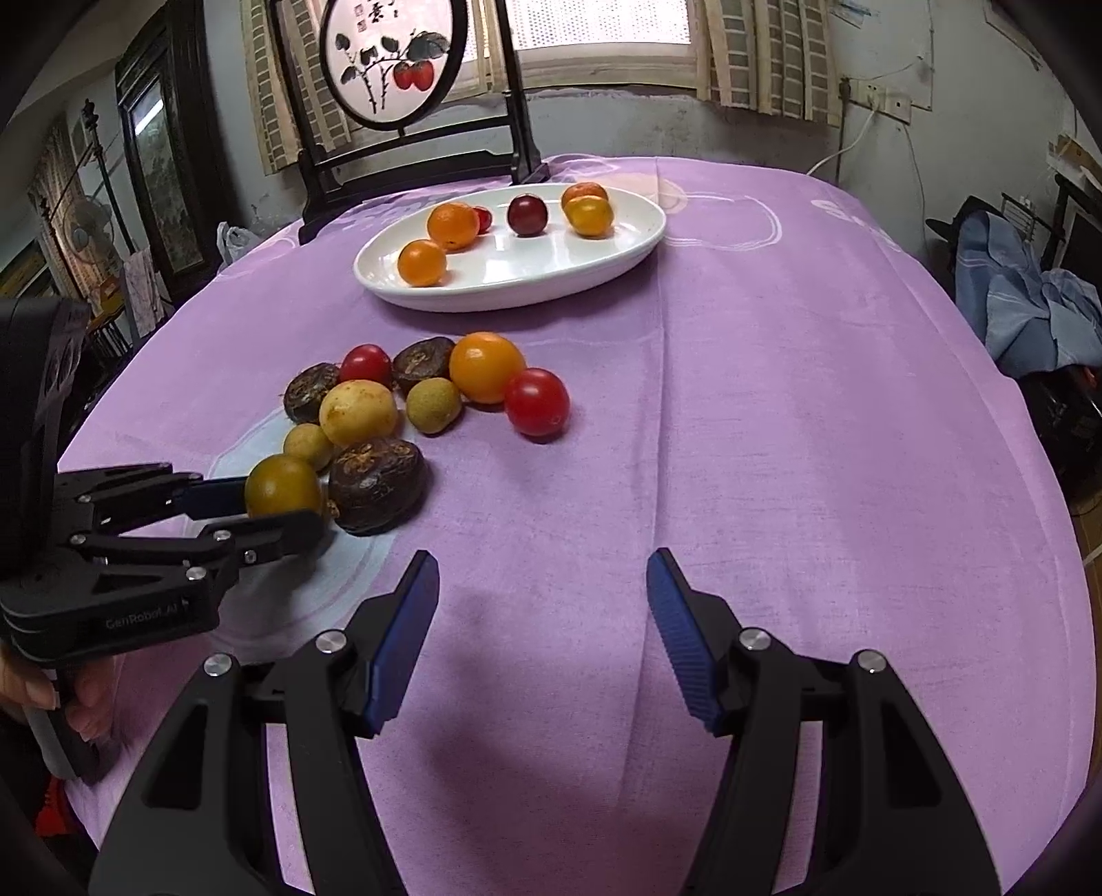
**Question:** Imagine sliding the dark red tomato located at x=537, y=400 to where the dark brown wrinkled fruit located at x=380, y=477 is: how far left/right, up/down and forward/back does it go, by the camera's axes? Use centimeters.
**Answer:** left 6.2 cm, down 3.2 cm and back 2.1 cm

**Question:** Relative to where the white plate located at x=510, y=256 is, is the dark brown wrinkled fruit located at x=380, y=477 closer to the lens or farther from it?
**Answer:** closer

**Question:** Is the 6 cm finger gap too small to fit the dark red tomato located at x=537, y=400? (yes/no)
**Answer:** no

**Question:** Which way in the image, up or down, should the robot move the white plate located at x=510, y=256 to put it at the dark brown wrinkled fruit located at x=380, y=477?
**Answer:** down

